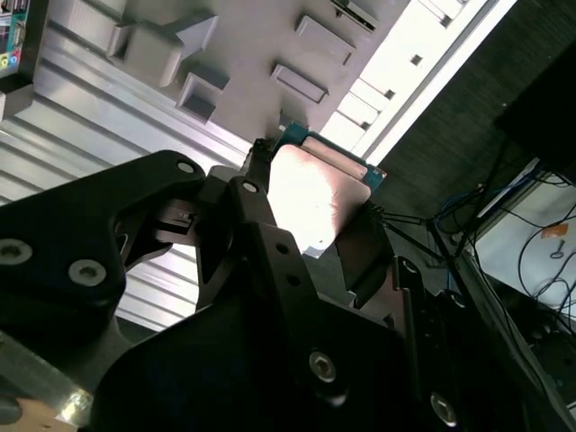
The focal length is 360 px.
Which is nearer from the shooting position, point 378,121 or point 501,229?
point 378,121

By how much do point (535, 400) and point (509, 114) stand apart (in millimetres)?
1339

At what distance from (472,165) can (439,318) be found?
138.6 cm

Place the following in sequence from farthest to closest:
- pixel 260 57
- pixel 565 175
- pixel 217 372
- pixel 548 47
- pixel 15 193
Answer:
pixel 548 47 → pixel 565 175 → pixel 15 193 → pixel 260 57 → pixel 217 372

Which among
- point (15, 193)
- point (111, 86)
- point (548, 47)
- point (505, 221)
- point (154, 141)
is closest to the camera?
point (111, 86)

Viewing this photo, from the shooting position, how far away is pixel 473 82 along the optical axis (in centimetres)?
114.0

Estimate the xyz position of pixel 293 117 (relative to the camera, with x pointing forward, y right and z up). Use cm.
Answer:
(37.4, 0.8, 10.1)

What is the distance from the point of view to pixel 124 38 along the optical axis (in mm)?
312

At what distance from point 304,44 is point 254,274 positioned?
30.6cm

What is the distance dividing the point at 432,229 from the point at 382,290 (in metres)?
1.273

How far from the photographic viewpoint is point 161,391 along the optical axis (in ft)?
0.178

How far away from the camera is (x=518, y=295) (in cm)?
157.0

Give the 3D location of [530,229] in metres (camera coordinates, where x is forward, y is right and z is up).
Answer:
(1.293, 0.893, -0.054)

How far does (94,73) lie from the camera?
1.183 feet

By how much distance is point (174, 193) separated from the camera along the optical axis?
0.316 ft

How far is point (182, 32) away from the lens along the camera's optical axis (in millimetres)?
237

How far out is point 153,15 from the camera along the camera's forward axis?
0.325 meters

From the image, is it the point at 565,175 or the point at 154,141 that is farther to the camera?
the point at 565,175

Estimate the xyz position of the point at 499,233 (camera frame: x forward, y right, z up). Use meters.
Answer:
(1.306, 0.784, -0.071)

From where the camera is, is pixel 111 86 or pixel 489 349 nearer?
pixel 489 349

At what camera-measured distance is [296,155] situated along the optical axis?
135 mm

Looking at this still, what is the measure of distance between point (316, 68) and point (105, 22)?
20.4cm

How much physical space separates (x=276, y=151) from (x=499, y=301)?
1.208 m
